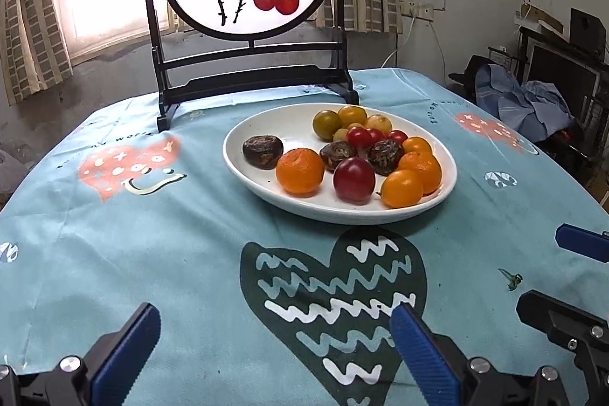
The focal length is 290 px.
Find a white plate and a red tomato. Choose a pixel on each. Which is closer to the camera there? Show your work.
White plate: at (288, 124), depth: about 37.7 cm
Red tomato: at (353, 176), depth: about 24.0 cm
Depths: 24.0 < 37.7
Closer: red tomato
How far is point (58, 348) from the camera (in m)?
0.16
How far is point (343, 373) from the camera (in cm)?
15.2
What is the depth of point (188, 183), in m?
0.31
